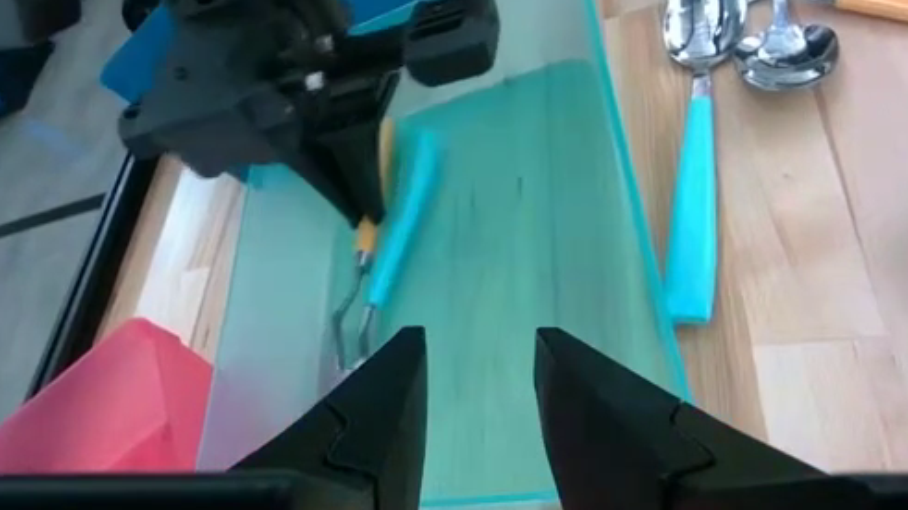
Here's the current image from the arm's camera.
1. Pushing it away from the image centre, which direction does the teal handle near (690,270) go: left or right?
right
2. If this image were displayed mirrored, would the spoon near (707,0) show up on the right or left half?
left
